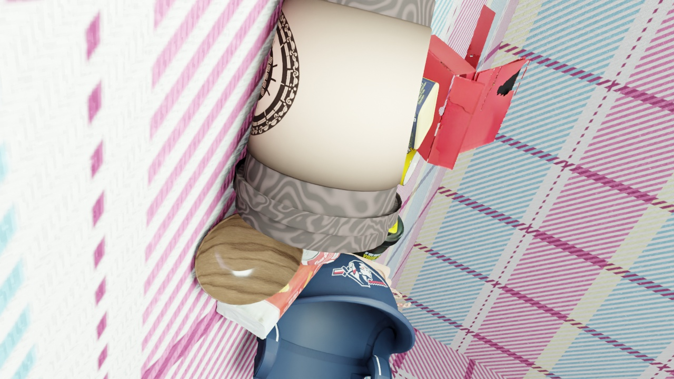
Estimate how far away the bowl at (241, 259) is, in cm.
53.4
